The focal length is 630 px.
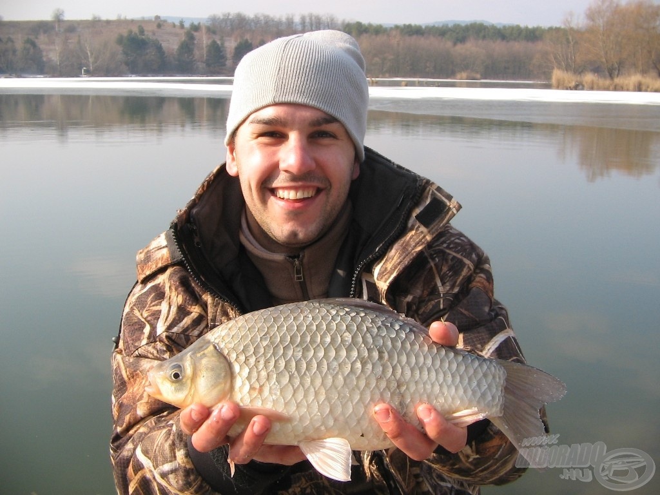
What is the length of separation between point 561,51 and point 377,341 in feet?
134

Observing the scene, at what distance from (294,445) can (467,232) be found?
12.6 feet

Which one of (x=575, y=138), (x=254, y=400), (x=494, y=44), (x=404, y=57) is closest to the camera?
(x=254, y=400)

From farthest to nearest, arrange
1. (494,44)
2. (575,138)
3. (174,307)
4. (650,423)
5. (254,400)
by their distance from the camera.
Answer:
(494,44), (575,138), (650,423), (174,307), (254,400)

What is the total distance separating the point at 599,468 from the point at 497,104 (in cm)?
1654

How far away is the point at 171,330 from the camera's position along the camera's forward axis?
1.90 m

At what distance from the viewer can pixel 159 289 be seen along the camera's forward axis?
199 cm

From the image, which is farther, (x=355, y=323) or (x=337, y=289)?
(x=337, y=289)

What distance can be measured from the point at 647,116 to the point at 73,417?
560 inches

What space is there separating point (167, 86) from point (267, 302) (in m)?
25.7

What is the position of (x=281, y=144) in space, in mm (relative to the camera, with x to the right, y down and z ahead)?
(-156, -331, 2021)

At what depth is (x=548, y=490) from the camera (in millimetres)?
2486

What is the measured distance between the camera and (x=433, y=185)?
204 centimetres

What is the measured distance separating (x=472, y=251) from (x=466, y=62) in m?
47.1

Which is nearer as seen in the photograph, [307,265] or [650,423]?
[307,265]

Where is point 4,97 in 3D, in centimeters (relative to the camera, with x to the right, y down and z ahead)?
(-925, -426, 1795)

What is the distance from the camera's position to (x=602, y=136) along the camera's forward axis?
423 inches

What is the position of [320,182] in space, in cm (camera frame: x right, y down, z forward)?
(-3, -21, 201)

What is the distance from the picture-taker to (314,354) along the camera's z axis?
154 centimetres

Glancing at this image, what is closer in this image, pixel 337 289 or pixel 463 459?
pixel 463 459

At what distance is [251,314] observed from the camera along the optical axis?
63.7 inches

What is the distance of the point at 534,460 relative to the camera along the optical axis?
5.26 feet

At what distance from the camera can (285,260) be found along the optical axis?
2.05 meters
